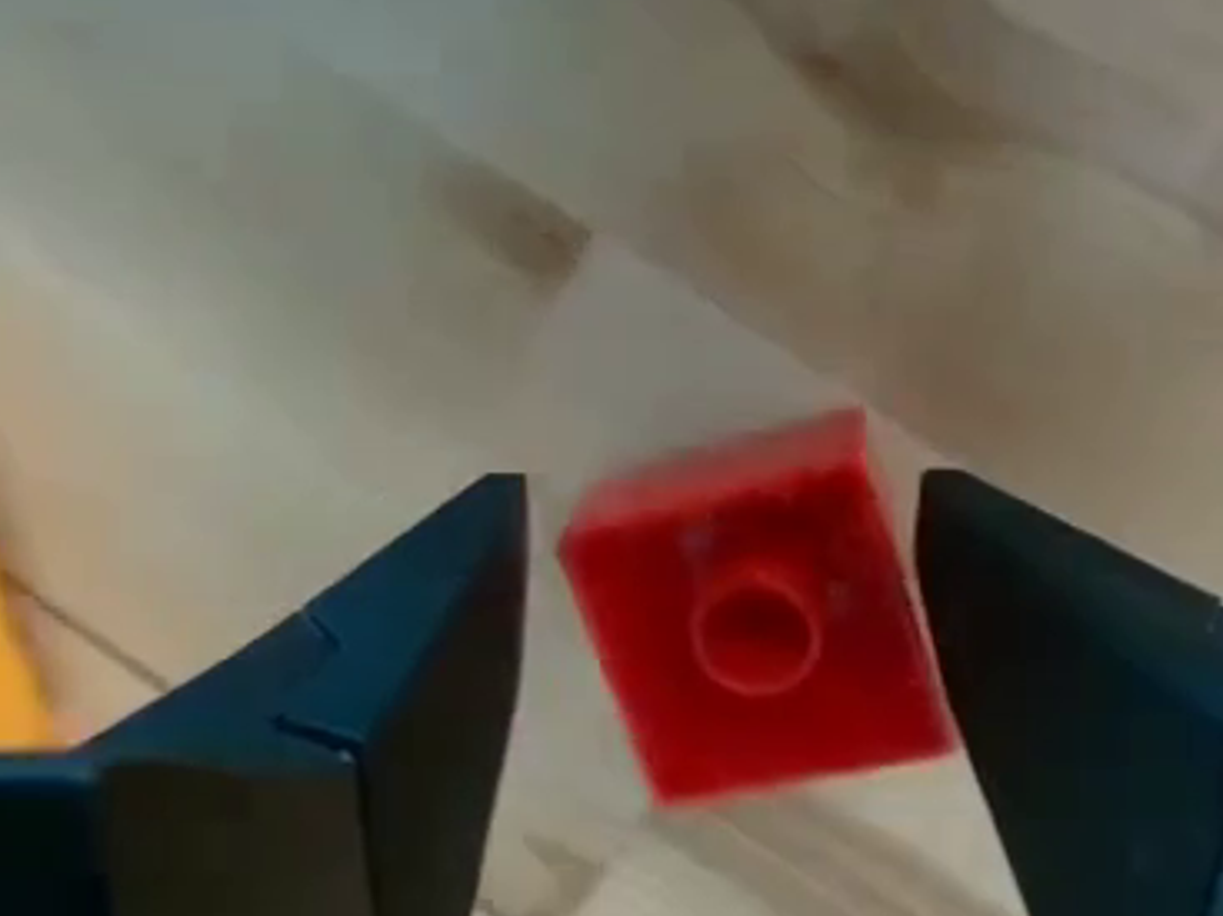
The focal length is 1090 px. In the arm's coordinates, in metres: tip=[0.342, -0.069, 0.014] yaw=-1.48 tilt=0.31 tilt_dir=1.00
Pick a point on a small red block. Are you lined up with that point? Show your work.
Small red block: pixel (751, 644)
Spot straight below the gripper: (753, 536)
Offset right in the picture: about 0.000 m
Offset up in the picture: about -0.011 m
Picture right, in the arm's axes = (cos(yaw), sin(yaw)) = (cos(-1.48), sin(-1.48)) = (0.091, -0.996)
Picture up, in the arm's axes = (-sin(yaw), cos(yaw)) = (0.996, 0.091)
Move = offset right * picture right + offset up * picture up = 0.000 * (0.091, -0.996) + (-0.011) * (0.996, 0.091) = (-0.011, -0.001) m
Target = tip + move = (0.342, -0.069) + (-0.011, -0.001) = (0.331, -0.070) m
Length of the move = sqrt((-0.011)^2 + (-0.001)^2) = 0.011 m
Lined up (within 0.02 m)? 0.011 < 0.02, so yes
